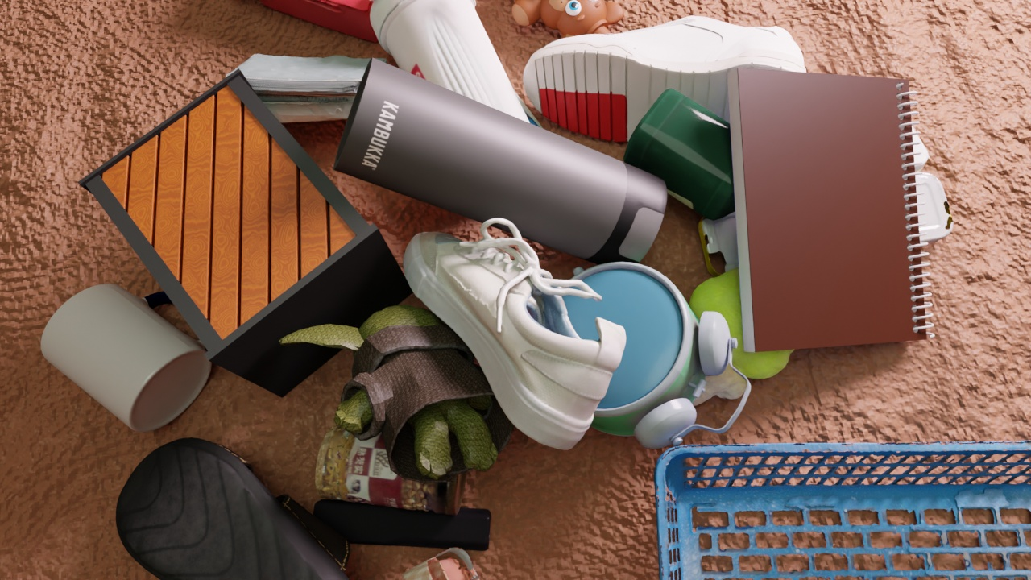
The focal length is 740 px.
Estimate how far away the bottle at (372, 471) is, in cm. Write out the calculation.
Edge pixels: (316, 461), (464, 482)
Actual size parallel to the image plane ≈ 11.3 cm
Apparent size = √((464 − 316)² + (482 − 461)²) = 149 px
Depth = focal length × actual size ÷ apparent size = 740 × 11.3 ÷ 149 = 56.1 cm
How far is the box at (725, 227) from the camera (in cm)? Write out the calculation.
Edge pixels: (710, 273), (941, 182)
Actual size parallel to the image plane ≈ 21.3 cm
Apparent size = √((941 − 710)² + (273 − 182)²) = 248 px
Depth = focal length × actual size ÷ apparent size = 740 × 21.3 ÷ 248 = 63.6 cm
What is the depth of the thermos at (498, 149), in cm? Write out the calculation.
Edge pixels: (349, 111), (660, 229)
Actual size parallel to the image plane ≈ 24.9 cm
Apparent size = √((660 − 349)² + (229 − 111)²) = 333 px
Depth = focal length × actual size ÷ apparent size = 740 × 24.9 ÷ 333 = 55.3 cm
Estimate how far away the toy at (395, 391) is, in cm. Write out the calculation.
Edge pixels: (377, 311), (486, 470)
Actual size parallel to the image plane ≈ 13.9 cm
Apparent size = √((486 − 377)² + (470 − 311)²) = 193 px
Depth = focal length × actual size ÷ apparent size = 740 × 13.9 ÷ 193 = 53.3 cm
